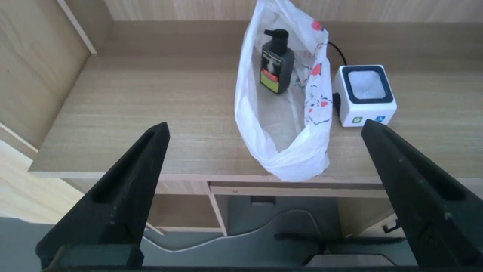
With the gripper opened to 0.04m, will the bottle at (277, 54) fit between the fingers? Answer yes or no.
no
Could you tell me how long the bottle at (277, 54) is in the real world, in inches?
5.1
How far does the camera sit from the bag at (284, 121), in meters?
0.506
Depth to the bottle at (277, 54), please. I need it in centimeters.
46.8
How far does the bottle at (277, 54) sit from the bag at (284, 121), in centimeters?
13.2
